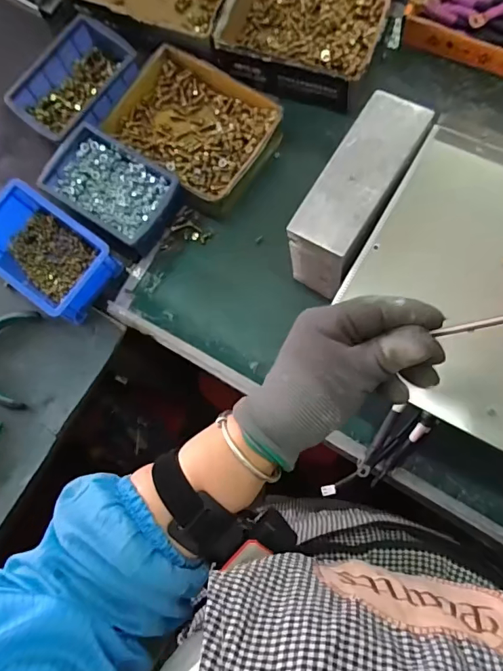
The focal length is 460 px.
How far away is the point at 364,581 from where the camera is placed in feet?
0.853

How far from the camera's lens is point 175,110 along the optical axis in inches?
23.70

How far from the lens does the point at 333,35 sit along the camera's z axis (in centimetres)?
59.9

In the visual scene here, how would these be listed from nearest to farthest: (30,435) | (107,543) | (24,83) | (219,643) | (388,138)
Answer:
(219,643), (107,543), (388,138), (30,435), (24,83)

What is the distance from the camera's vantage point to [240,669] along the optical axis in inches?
7.17

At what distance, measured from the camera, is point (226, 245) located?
1.841 feet

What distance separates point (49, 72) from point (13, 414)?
0.416 meters

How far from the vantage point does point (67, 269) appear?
56.5 centimetres

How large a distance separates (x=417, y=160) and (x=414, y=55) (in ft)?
0.733

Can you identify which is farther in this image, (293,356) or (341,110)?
(341,110)

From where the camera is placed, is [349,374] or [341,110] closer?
[349,374]

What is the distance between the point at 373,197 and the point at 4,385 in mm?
456

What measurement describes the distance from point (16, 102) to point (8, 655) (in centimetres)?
58.8

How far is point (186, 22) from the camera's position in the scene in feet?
2.079

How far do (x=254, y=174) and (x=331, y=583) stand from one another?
1.548 ft

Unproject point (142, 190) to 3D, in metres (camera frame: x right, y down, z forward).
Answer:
(-0.125, -0.164, 0.555)

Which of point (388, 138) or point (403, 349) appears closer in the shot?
point (403, 349)

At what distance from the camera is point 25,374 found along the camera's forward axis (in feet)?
1.810

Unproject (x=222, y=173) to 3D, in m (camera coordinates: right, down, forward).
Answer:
(-0.034, -0.188, 0.570)

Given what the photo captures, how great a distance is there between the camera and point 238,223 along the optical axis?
0.566 m

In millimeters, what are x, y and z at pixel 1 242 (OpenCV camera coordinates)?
(-297, -107, 567)

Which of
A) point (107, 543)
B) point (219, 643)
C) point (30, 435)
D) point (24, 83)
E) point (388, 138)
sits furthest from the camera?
point (24, 83)

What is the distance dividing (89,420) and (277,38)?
74.2 centimetres
